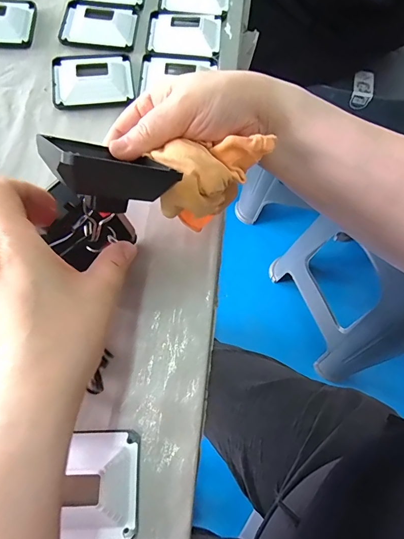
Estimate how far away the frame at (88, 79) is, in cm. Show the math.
Edges: (51, 83), (132, 80)
Physical size ≈ 8.1 cm
Apparent size = √((132 − 51)² + (83 − 80)²) = 81 px
Focal length ≈ 360 px
Distance from the camera = focal length × physical size ÷ apparent size = 360 × 8.1 ÷ 81 = 36.0 cm
